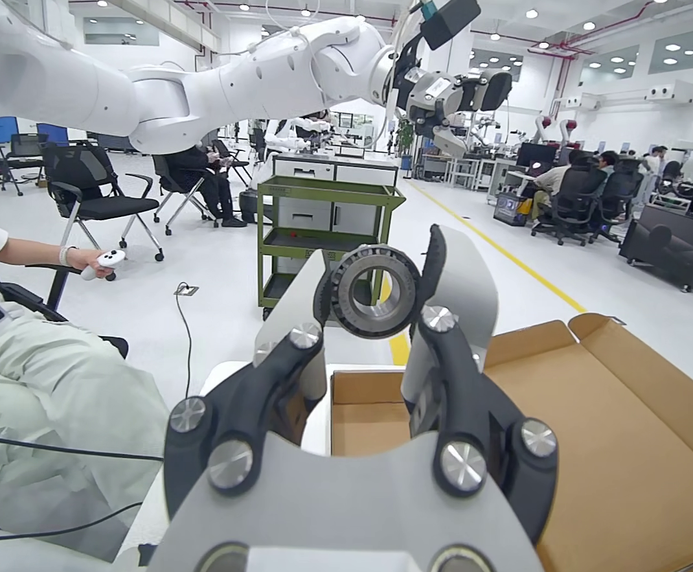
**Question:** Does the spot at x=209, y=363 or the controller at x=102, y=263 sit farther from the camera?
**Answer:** spot at x=209, y=363

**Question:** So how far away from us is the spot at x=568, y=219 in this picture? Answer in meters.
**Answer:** 3.365

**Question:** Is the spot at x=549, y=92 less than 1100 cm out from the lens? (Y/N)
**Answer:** Y

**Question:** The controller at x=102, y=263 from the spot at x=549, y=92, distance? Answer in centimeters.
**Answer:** 731.5

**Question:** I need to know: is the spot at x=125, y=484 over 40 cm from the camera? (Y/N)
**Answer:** Y

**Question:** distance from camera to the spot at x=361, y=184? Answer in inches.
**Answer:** 64.0

